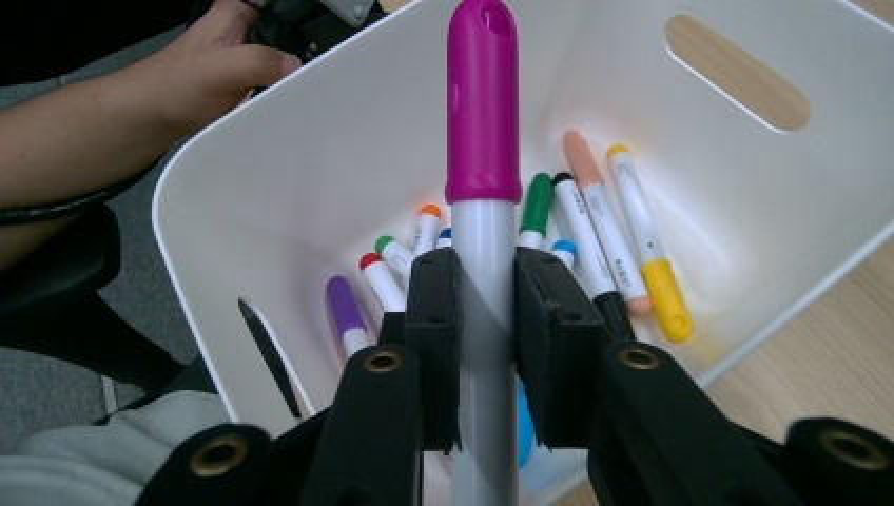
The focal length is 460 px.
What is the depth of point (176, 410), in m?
0.360
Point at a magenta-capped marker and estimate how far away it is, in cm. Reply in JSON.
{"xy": [481, 43], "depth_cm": 10.3}
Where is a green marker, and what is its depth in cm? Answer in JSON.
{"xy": [538, 199], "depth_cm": 30.4}
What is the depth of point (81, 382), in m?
1.003
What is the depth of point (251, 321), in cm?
19.0
